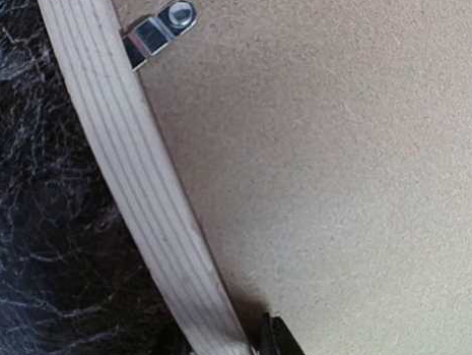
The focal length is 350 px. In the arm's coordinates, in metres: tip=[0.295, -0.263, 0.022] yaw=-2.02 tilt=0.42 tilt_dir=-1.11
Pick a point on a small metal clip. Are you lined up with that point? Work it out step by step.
Small metal clip: at (160, 30)
Where the gripper would land: (224, 333)
Error right in the picture ≈ -0.014 m
Error up in the picture ≈ 0.085 m
Picture right, in the arm's axes = (cos(yaw), sin(yaw)) = (cos(-2.02), sin(-2.02)) = (-0.434, -0.901)
Picture up, in the arm's axes = (-sin(yaw), cos(yaw)) = (0.901, -0.434)
Move = error right × picture right + error up × picture up = -0.014 × (-0.434, -0.901) + 0.085 × (0.901, -0.434) = (0.083, -0.024) m
Target = tip + move = (0.295, -0.263) + (0.083, -0.024) = (0.378, -0.287) m
Length of the move = √(0.083² + (-0.024)²) = 0.086 m
Lined up (within 0.02 m)? 0.086 ≥ 0.02, so no
